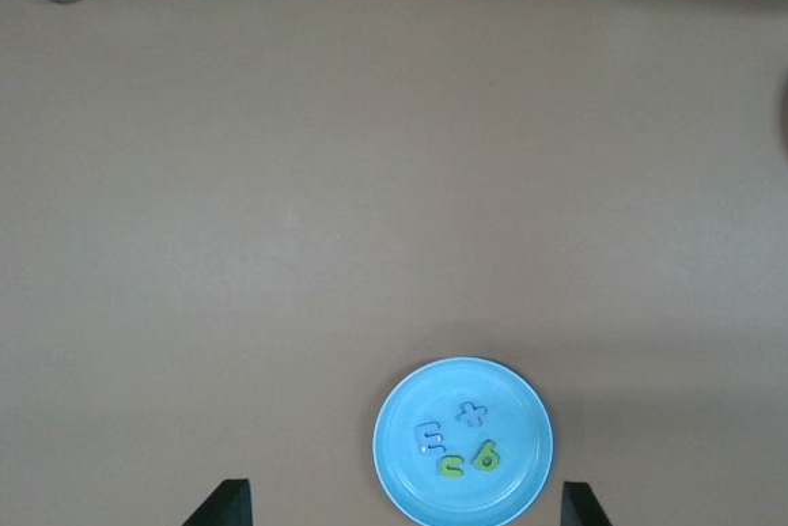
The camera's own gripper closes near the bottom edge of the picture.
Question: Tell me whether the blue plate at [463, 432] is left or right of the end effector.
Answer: right

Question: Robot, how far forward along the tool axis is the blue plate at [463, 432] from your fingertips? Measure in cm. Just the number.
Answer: 43.1

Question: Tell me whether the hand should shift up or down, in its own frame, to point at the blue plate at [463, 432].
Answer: down

